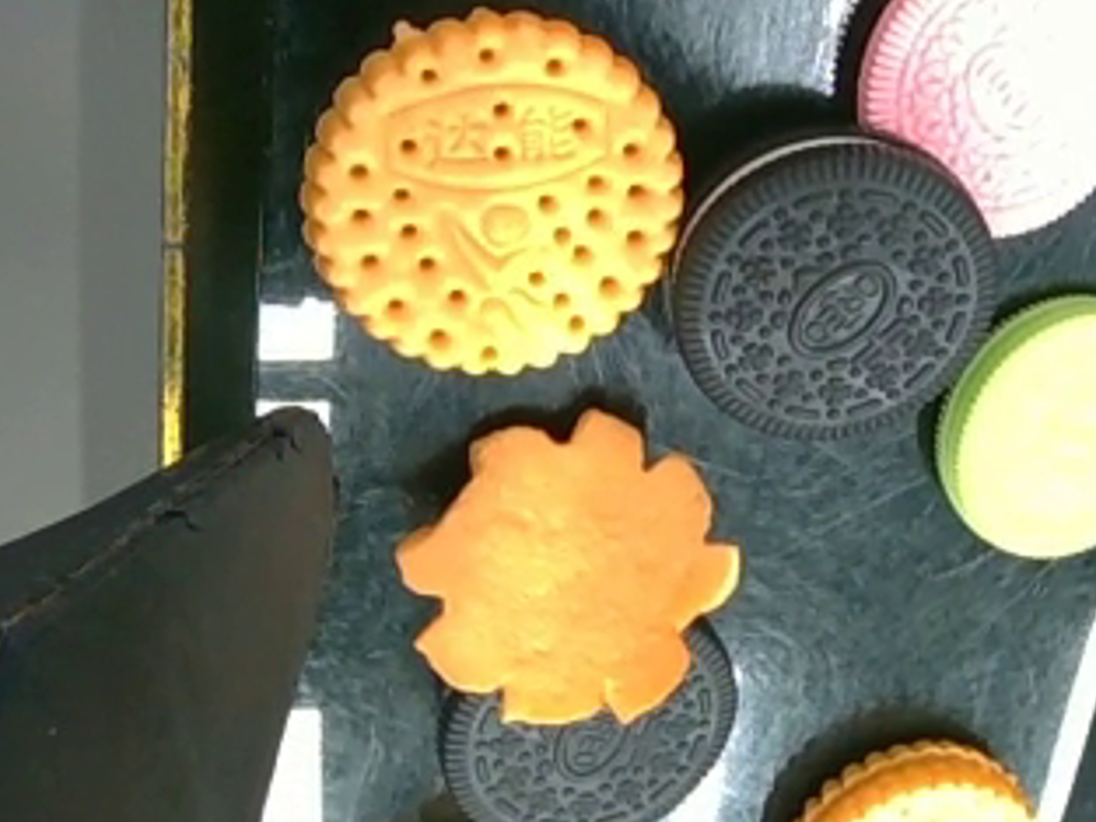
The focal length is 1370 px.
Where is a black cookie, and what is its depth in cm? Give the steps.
Position in the image: (831, 274)
Edges: (677, 324), (992, 245)
Span in the image = √((992 − 677)² + (324 − 245)²) = 325 px
True span ≈ 4.4 cm
Depth = focal length × true span / span in the image = 1370 × 4.4 / 325 = 18.5 cm
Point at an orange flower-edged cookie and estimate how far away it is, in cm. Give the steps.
Position in the image: (569, 564)
Edges: (492, 690), (642, 450)
Span in the image = √((642 − 492)² + (690 − 450)²) = 283 px
True span ≈ 3.8 cm
Depth = focal length × true span / span in the image = 1370 × 3.8 / 283 = 18.4 cm
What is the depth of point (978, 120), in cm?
19.5
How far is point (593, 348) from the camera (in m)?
0.198
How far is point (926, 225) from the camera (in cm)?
18.4
